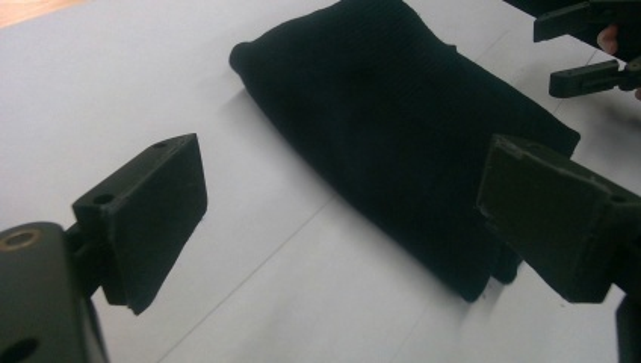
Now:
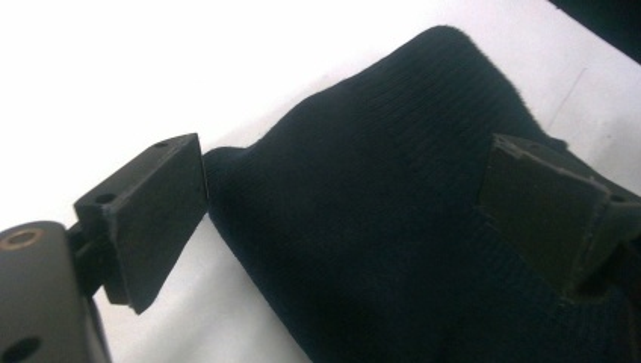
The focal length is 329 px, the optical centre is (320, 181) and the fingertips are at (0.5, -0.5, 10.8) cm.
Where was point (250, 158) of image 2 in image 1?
[259, 49]
